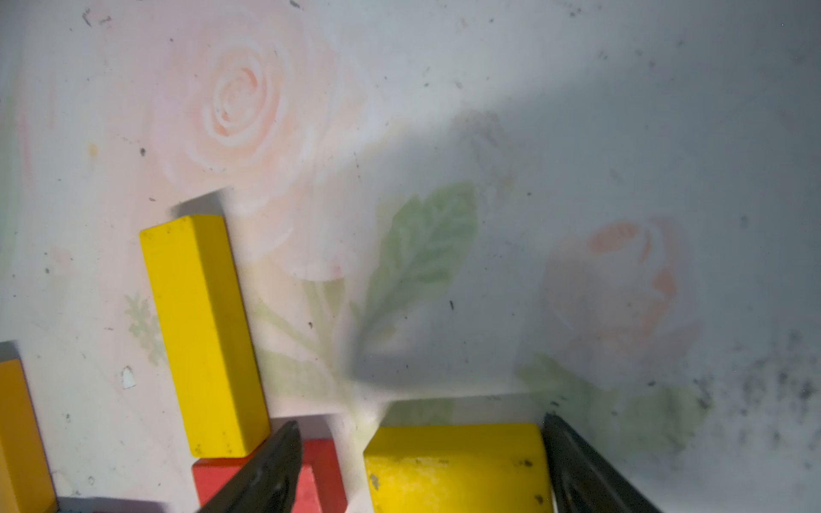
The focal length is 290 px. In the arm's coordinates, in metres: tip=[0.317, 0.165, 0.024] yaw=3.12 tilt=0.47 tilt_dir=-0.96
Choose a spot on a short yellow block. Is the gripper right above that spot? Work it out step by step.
Short yellow block: pixel (459, 467)
Where the gripper would land: (423, 406)
Gap right in the image ~ 0.016 m
Gap up in the image ~ -0.007 m
Image right, in the arm's axes = (cos(yaw), sin(yaw)) = (cos(3.12), sin(3.12)) = (-1.000, 0.022)
Image up, in the arm's axes = (-sin(yaw), cos(yaw)) = (-0.022, -1.000)
Move = gap right * image right + gap up * image up = 0.016 * (-1.000, 0.022) + (-0.007) * (-0.022, -1.000) = (-0.016, 0.007) m
Target = tip + move = (0.317, 0.165) + (-0.016, 0.007) = (0.301, 0.172) m
Distance to move = sqrt((-0.016)**2 + 0.007**2) = 0.017 m
Lined up (within 0.02 m)? 0.017 < 0.02, so yes
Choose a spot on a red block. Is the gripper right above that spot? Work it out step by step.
Red block: pixel (319, 471)
Where the gripper would land: (423, 406)
Gap right in the image ~ -0.036 m
Gap up in the image ~ -0.023 m
Image right, in the arm's axes = (cos(yaw), sin(yaw)) = (cos(3.12), sin(3.12)) = (-1.000, 0.022)
Image up, in the arm's axes = (-sin(yaw), cos(yaw)) = (-0.022, -1.000)
Move = gap right * image right + gap up * image up = -0.036 * (-1.000, 0.022) + (-0.023) * (-0.022, -1.000) = (0.037, 0.022) m
Target = tip + move = (0.317, 0.165) + (0.037, 0.022) = (0.354, 0.187) m
Distance to move = sqrt(0.037**2 + 0.022**2) = 0.043 m
Lined up (within 0.02 m)? 0.043 >= 0.02, so no
